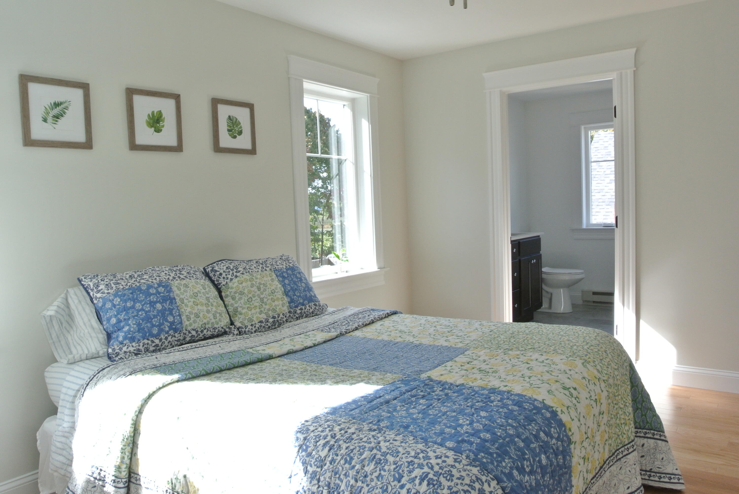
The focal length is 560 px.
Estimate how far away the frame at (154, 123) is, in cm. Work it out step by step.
Endpoints: (154, 91), (154, 150)
Real size ~ 30.2 cm
Size in the image = 150 - 91 = 59 px
Distance from the camera = focal length * real size / size in the image = 560 * 30.2 / 59 = 286.6 cm
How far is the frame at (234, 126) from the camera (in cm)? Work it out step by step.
Endpoints: (233, 100), (233, 153)
Real size ~ 30.4 cm
Size in the image = 153 - 100 = 53 px
Distance from the camera = focal length * real size / size in the image = 560 * 30.4 / 53 = 321.2 cm
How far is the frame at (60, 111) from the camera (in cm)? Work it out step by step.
Endpoints: (55, 78), (55, 147)
Real size ~ 29.9 cm
Size in the image = 147 - 78 = 69 px
Distance from the camera = focal length * real size / size in the image = 560 * 29.9 / 69 = 242.7 cm
